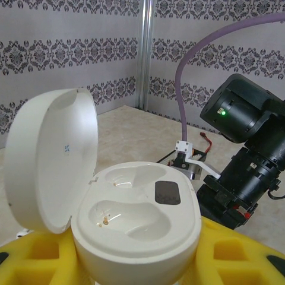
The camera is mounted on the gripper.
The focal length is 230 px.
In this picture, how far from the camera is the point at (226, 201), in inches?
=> 10.9
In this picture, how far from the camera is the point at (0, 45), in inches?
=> 19.0
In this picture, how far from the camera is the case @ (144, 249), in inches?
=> 2.2
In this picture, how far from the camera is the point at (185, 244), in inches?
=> 2.4
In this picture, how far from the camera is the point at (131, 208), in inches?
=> 2.9
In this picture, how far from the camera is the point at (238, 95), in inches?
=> 10.8
